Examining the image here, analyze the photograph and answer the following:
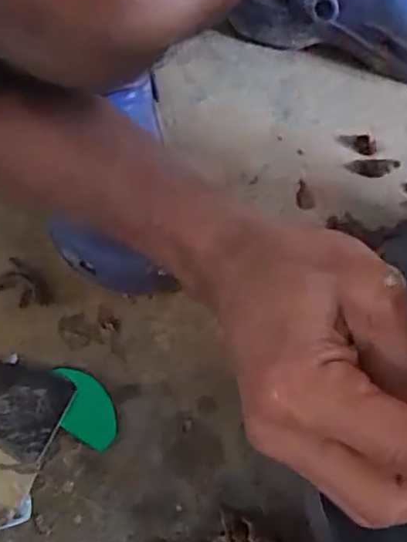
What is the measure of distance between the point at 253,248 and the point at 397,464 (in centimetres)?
10.3

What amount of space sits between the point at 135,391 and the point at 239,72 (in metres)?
0.345

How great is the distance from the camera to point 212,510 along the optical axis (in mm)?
414

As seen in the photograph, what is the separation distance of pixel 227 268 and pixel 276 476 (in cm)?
24.2

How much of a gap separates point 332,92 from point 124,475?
41.0 cm

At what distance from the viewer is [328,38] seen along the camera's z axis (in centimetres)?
60.4

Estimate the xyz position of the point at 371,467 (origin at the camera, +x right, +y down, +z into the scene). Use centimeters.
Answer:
(6.1, 7.3, 20.6)

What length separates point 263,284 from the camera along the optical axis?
0.774 feet

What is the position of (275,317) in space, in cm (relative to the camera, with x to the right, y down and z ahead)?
(2.6, 1.9, 22.1)

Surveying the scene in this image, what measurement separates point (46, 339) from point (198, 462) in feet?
0.529

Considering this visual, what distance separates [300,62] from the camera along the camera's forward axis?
0.616 m

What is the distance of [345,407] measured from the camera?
197 millimetres

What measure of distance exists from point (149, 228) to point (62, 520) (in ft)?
0.842

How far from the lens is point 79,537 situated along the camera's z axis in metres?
0.406

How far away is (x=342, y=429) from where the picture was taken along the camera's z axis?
0.635 feet

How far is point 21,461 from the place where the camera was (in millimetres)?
428

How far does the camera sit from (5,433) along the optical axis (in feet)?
1.415

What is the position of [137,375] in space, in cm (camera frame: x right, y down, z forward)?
(-5.5, 8.9, 47.0)
